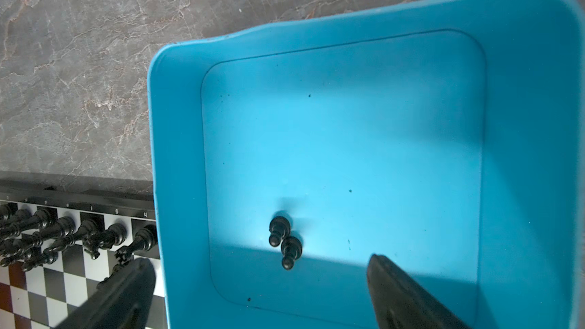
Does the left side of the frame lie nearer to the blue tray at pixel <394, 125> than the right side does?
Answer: no
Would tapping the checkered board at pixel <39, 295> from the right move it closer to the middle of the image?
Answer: no
